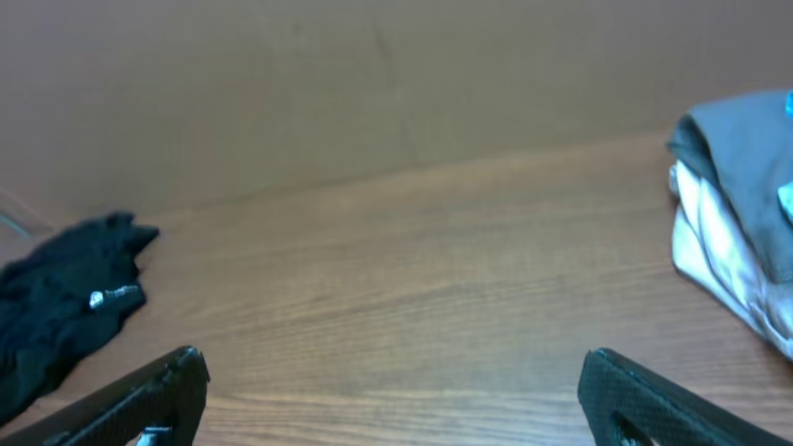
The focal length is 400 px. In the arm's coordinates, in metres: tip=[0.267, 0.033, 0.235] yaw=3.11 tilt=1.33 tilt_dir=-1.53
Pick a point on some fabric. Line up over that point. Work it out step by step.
Fabric: pixel (731, 143)
Spot straight below the gripper: below the image
Gap right in the image ≈ 0.259 m
Gap up in the image ≈ 0.259 m
Image right, in the arm's axes = (cos(yaw), sin(yaw)) = (cos(3.11), sin(3.11)) = (-1.000, 0.032)
Image up, in the arm's axes = (-sin(yaw), cos(yaw)) = (-0.032, -1.000)
Move = gap right * image right + gap up * image up = 0.259 * (-1.000, 0.032) + 0.259 * (-0.032, -1.000) = (-0.267, -0.251) m
Target = tip + move = (0.267, 0.033) + (-0.267, -0.251) = (0.000, -0.218) m
Length of the move = sqrt((-0.267)^2 + (-0.251)^2) = 0.366 m
Lined up before the move (within 0.02 m)? 0.366 >= 0.02, so no
